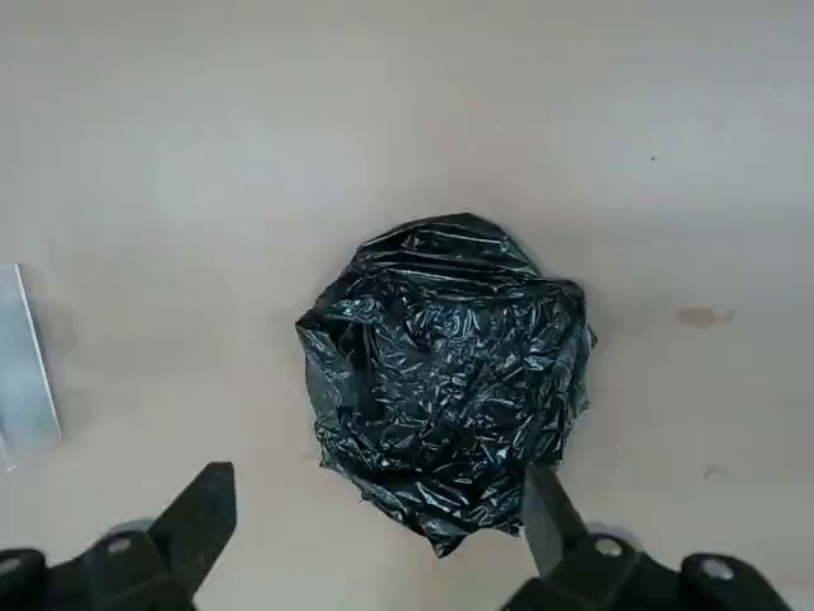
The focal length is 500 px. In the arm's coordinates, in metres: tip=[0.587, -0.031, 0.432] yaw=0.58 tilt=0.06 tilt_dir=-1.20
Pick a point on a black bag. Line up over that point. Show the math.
Black bag: at (448, 353)
Spot straight below the gripper: (412, 289)
Error right in the image ~ 0.041 m
Error up in the image ~ -0.080 m
Image right, in the arm's axes = (cos(yaw), sin(yaw)) = (cos(0.58), sin(0.58)) = (0.836, 0.548)
Image up, in the arm's axes = (-sin(yaw), cos(yaw)) = (-0.548, 0.836)
Move = error right * image right + error up * image up = 0.041 * (0.836, 0.548) + (-0.080) * (-0.548, 0.836) = (0.078, -0.044) m
Target = tip + move = (0.587, -0.031) + (0.078, -0.044) = (0.665, -0.075) m
Length of the move = sqrt(0.078**2 + (-0.044)**2) = 0.090 m
Lined up already (within 0.02 m)? 0.090 >= 0.02, so no
